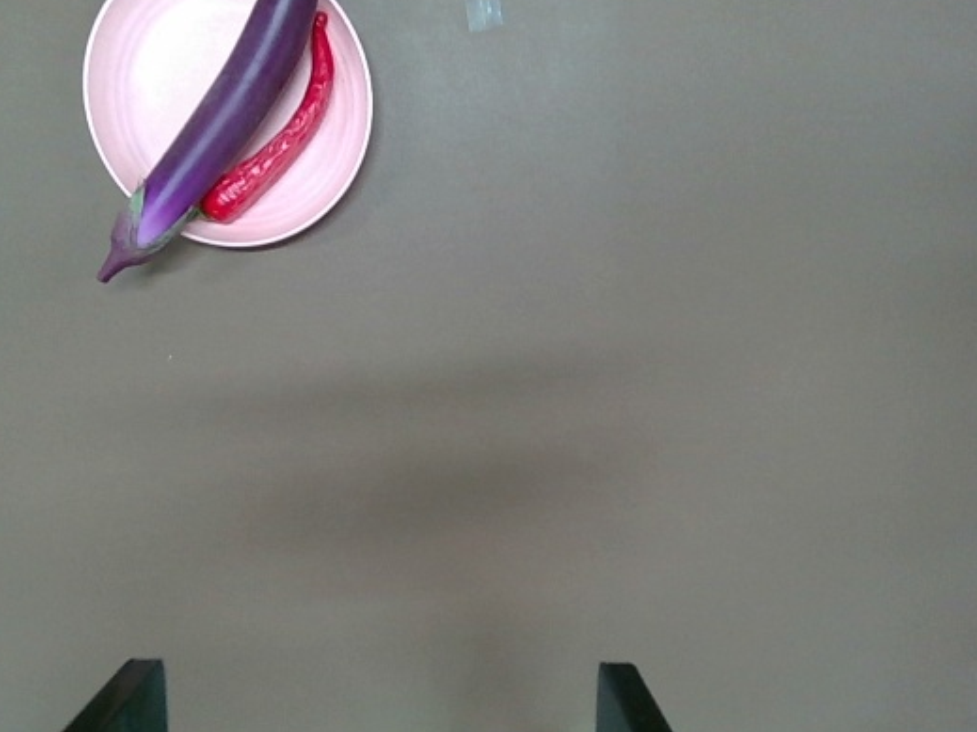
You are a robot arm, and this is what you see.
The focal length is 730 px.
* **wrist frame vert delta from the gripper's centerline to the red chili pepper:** 18.4 cm up.
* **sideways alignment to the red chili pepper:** 12.3 cm left.
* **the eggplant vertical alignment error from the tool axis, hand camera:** 23.5 cm up.
